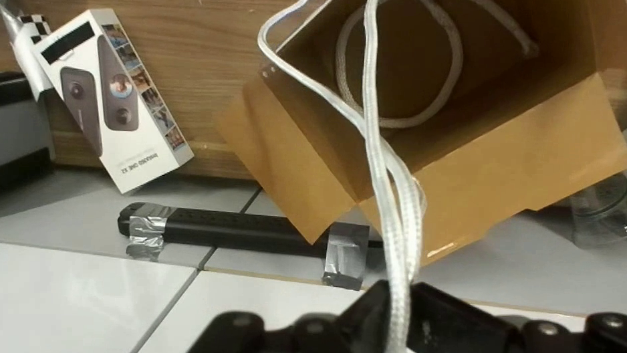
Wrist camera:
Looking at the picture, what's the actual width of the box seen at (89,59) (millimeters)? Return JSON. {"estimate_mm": 122}
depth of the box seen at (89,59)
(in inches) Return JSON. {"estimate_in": 25.9}
